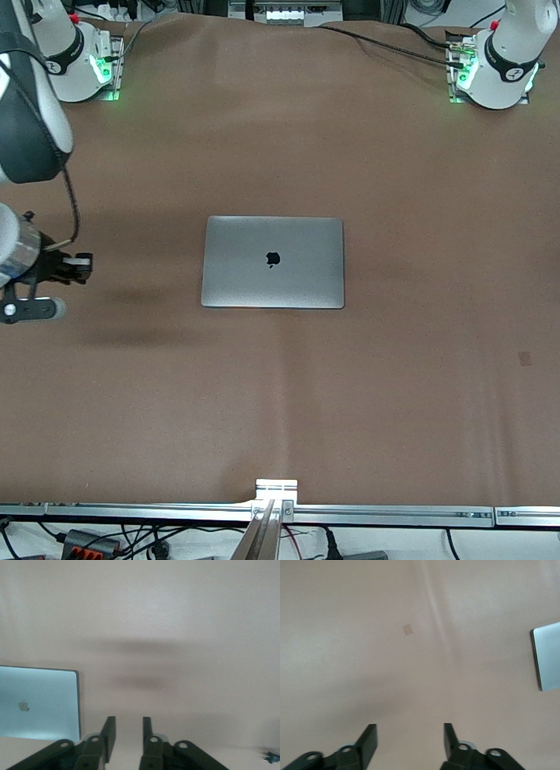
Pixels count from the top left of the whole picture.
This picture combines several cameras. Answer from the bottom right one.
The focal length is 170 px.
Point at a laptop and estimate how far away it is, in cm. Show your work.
Position in the image: (549, 656)
Edges: (545, 625), (545, 690)
Size in the image = 690 - 625 = 65 px
Actual size: about 21.1 cm
Depth = focal length * actual size / size in the image = 170 * 21.1 / 65 = 55.2 cm
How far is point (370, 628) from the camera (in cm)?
51.8
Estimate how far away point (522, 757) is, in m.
0.60
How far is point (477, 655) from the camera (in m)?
0.54
